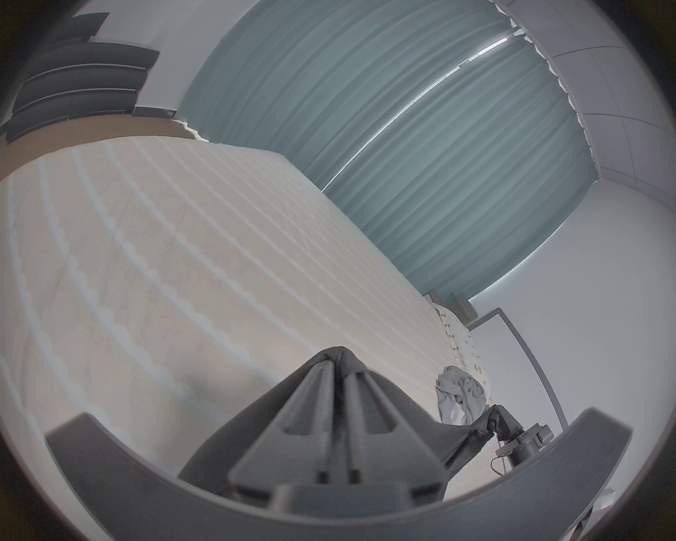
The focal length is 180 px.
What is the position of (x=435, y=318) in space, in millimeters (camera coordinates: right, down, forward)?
(668, 325, 1115)

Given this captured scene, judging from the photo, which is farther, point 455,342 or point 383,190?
point 383,190

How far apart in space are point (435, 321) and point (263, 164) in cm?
127.3

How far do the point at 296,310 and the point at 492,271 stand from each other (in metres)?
1.885

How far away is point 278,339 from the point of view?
25.1cm

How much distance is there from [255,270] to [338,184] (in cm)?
115.5

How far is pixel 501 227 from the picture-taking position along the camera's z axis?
1192mm

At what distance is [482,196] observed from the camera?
3.648ft

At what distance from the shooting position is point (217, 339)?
186 mm

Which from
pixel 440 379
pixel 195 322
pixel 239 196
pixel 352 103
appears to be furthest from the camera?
pixel 352 103

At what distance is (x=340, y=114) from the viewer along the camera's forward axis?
3.310ft

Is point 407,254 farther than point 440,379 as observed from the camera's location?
Yes

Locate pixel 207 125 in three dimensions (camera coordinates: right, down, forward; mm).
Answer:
(-1113, -1248, 1099)

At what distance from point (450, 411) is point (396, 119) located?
1.566 metres

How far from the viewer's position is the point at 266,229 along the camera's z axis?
399 millimetres

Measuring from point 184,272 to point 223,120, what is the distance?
1.678 meters

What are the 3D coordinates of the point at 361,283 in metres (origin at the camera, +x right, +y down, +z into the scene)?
(0.079, 0.043, 0.589)

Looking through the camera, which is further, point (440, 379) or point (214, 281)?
point (440, 379)

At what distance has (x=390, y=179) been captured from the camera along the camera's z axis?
1191 mm

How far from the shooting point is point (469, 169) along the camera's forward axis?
104.5 centimetres

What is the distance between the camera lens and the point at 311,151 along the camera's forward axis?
45.68 inches

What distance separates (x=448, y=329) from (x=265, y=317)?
124.5cm

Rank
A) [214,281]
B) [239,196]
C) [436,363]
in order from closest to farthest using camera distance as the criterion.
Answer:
[214,281], [239,196], [436,363]
